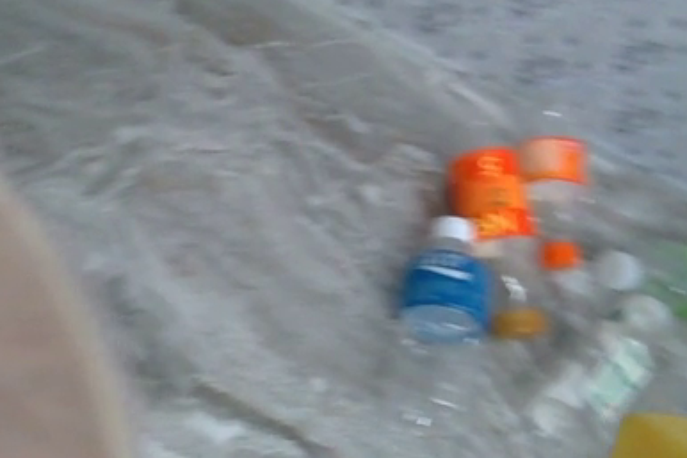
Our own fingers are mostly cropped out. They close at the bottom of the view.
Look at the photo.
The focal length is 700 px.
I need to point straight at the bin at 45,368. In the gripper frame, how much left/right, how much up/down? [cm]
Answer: left by 5.3 cm and down by 3.8 cm
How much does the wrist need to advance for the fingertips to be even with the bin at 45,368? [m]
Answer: approx. 0.062 m
